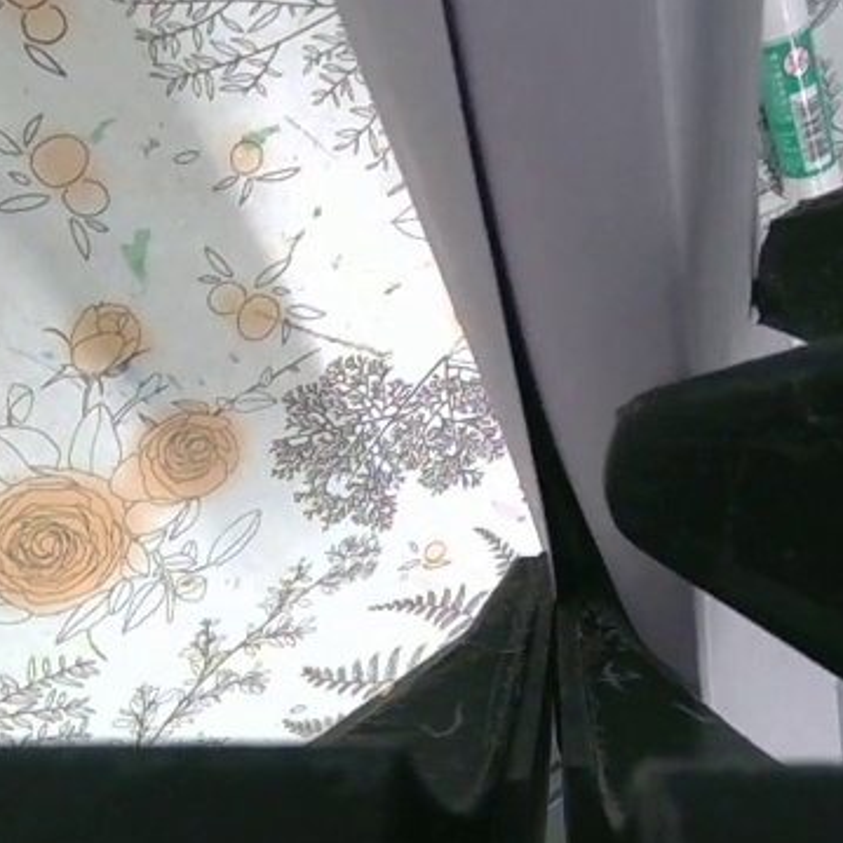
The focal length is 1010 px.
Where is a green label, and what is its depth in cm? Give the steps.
Position in the image: (794, 95)
Opposite edges: (780, 40), (811, 175)
Apparent size = √((811 - 780)² + (175 - 40)²) = 139 px
Physical size ≈ 4.6 cm
Distance = focal length × physical size / apparent size = 1010 × 4.6 / 139 = 33.4 cm
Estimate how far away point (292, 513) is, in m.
0.300
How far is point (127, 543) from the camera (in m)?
0.276
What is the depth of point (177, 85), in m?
0.238
